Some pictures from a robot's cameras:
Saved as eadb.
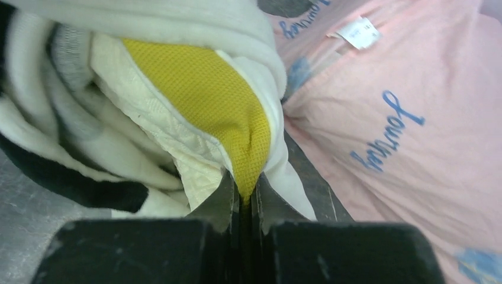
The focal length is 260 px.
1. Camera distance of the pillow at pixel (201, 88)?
roughly 4.5 inches
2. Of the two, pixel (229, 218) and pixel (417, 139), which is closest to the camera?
pixel (229, 218)
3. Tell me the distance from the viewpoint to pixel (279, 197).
roughly 3.8 inches
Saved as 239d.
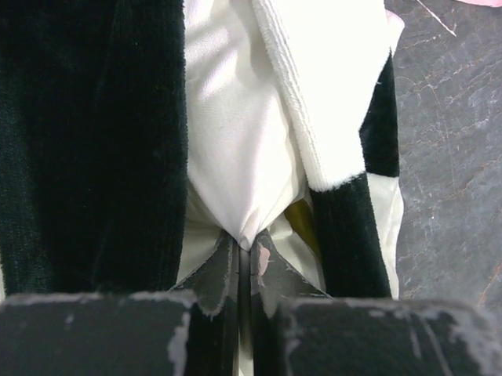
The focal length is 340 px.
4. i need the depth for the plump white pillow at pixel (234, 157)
roughly 4.9 inches
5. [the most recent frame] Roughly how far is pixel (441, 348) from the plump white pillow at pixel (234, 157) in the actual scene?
roughly 4.0 inches
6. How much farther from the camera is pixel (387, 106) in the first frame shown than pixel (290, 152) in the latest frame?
7.4 inches
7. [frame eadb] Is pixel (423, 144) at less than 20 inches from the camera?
yes
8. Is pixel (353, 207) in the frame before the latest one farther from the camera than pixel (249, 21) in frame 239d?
yes
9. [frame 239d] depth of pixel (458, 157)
roughly 13.7 inches
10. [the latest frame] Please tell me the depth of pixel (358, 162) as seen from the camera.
roughly 5.5 inches
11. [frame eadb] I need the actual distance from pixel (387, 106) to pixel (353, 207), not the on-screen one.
roughly 8.1 inches
